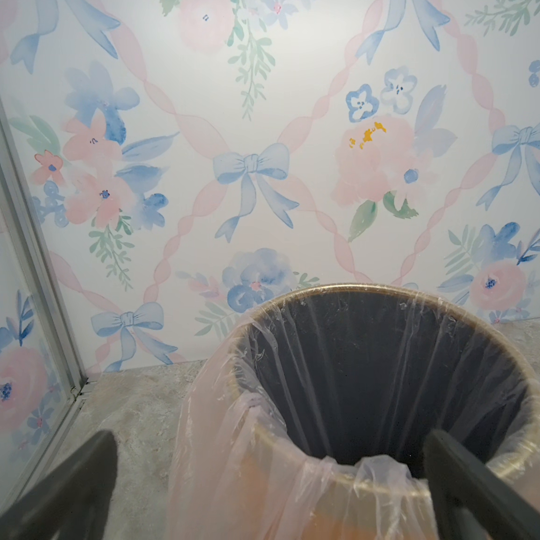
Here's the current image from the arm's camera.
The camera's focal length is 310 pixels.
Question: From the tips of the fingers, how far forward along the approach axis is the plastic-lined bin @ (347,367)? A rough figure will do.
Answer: Approx. 8 inches

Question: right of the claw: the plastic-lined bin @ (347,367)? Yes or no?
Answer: Yes

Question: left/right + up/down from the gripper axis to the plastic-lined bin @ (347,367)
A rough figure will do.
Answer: 3 inches right, 6 inches down

